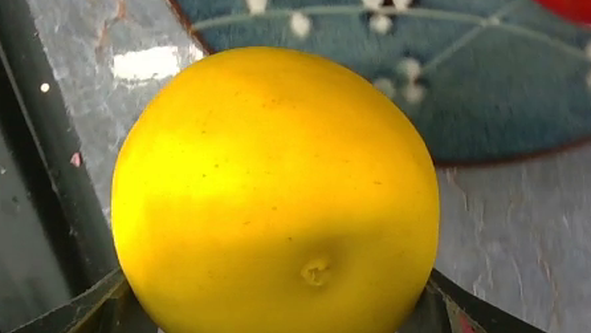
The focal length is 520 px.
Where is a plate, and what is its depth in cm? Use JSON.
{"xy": [500, 102], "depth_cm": 17.9}
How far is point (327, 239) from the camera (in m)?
0.103
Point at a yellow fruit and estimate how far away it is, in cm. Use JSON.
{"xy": [274, 182], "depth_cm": 9.9}
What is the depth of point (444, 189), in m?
0.218
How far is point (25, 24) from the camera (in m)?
0.222
